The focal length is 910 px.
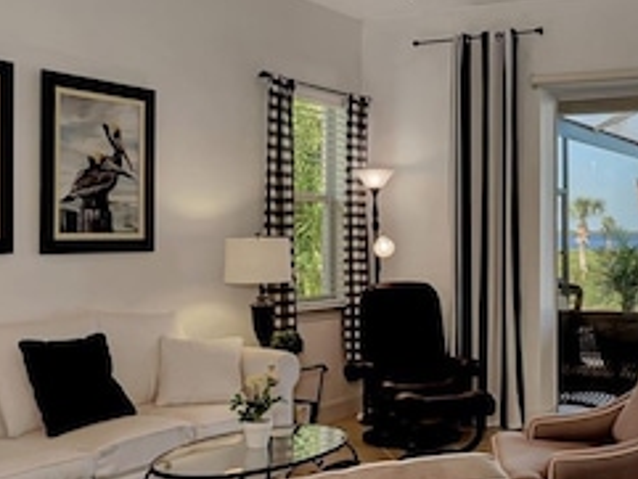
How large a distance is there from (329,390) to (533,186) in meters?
2.08

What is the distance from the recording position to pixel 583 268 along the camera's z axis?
642 cm

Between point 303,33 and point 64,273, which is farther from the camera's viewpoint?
point 303,33

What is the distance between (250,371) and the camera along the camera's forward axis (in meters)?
5.02

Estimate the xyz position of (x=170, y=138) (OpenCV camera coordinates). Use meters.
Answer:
(-0.83, -0.59, 5.56)

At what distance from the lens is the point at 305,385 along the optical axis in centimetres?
650

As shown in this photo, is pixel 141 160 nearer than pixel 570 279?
Yes

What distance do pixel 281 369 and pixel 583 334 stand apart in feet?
8.33

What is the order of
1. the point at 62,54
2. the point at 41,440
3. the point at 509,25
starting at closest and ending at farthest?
1. the point at 41,440
2. the point at 62,54
3. the point at 509,25

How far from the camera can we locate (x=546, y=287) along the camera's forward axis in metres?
6.49

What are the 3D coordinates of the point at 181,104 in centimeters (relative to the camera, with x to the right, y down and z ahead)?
(-78, -80, 562)

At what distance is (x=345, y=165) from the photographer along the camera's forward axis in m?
6.88

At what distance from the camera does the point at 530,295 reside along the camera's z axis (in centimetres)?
637

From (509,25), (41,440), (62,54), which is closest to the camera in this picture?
(41,440)

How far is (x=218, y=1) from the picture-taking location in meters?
5.84

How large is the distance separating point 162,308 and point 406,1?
9.14 feet

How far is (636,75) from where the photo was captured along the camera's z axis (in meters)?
5.87

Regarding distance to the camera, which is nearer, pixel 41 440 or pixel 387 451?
pixel 41 440

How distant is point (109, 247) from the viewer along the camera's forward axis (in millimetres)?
5206

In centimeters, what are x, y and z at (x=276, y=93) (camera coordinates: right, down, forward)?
(-25, -96, 614)

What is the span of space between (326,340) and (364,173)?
1.24m

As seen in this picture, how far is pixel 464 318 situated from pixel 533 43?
6.69 ft

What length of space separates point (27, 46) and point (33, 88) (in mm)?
207
